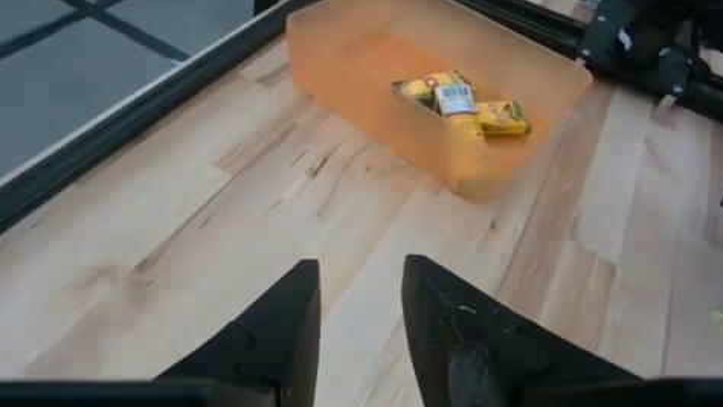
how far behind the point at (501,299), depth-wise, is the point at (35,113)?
Approximately 122.3 cm
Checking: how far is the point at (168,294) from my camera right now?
Approximately 33.4 cm
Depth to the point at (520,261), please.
Approximately 41.4 cm
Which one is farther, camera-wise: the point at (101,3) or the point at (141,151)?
The point at (101,3)
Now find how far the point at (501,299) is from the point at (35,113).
Approximately 178.0 cm
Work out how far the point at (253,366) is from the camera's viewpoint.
Approximately 6.0 cm
